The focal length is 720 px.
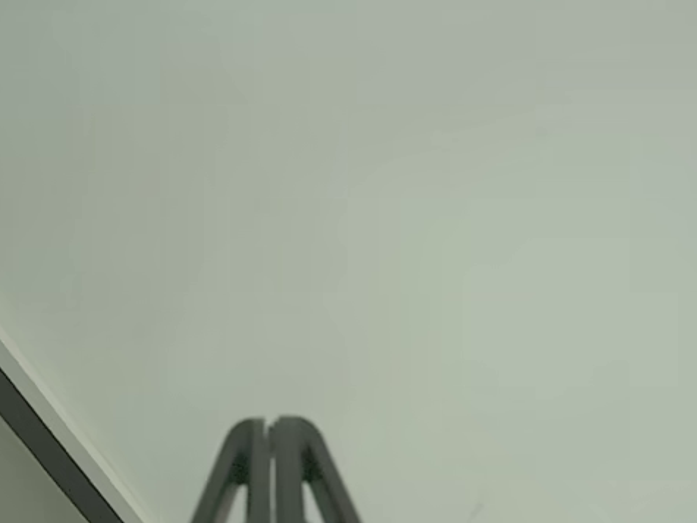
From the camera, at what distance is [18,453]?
734mm

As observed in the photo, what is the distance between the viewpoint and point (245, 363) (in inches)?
28.04

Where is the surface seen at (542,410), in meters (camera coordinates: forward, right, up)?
(0.740, 0.196, -0.152)

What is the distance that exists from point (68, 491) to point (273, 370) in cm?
29.9

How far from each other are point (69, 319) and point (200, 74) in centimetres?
27.4

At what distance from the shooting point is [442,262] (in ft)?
2.211

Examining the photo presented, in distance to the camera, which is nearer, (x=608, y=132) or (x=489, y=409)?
(x=608, y=132)

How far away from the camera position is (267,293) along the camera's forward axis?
0.682 metres

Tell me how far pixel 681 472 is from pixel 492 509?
0.648ft

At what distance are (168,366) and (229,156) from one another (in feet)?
0.746

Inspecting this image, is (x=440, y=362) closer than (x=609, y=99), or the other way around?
(x=609, y=99)

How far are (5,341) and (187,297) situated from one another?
0.199 metres

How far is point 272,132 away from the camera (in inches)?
24.52

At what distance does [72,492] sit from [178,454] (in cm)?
14.5

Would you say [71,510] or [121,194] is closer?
[121,194]

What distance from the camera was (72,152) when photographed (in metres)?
0.622

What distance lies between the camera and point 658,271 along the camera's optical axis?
2.233ft

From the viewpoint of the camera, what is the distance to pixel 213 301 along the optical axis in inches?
26.95

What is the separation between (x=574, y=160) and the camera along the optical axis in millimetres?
640

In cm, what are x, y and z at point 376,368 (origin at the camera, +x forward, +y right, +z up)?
(71.8, 2.8, -10.7)

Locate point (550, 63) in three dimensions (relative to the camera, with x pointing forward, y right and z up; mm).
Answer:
(609, 155, 150)
